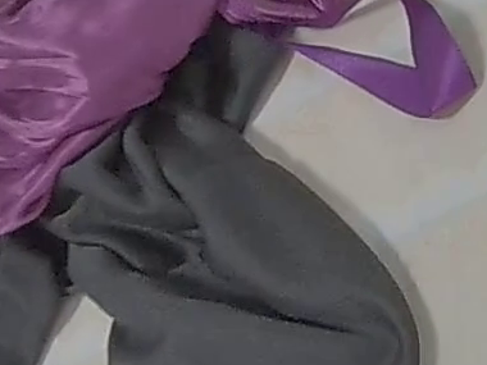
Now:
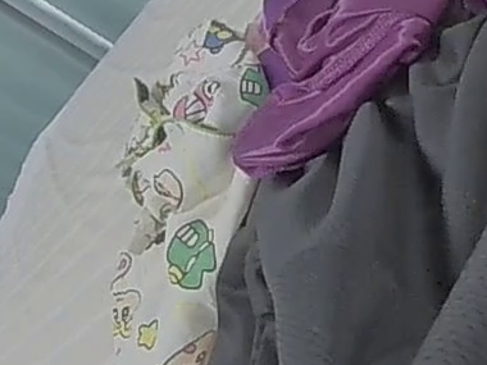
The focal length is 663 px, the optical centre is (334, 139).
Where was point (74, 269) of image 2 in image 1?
out of view
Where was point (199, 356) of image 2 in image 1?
out of view
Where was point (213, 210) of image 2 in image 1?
out of view
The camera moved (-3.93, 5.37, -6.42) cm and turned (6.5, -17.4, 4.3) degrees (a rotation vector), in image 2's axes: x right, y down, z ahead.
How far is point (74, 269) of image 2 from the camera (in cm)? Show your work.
Same point in image 1: out of view, so can't triangulate
Estimated depth ~ 83.5 cm
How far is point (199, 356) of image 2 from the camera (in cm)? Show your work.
Same point in image 1: out of view, so can't triangulate
Estimated depth ~ 43.4 cm
